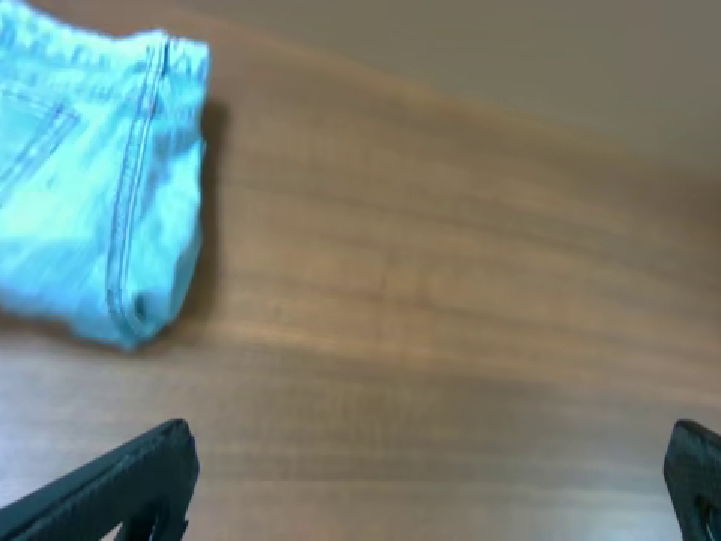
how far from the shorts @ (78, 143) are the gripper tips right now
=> 327 millimeters
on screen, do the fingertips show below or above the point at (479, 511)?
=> above
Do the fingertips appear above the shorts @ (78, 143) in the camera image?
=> no
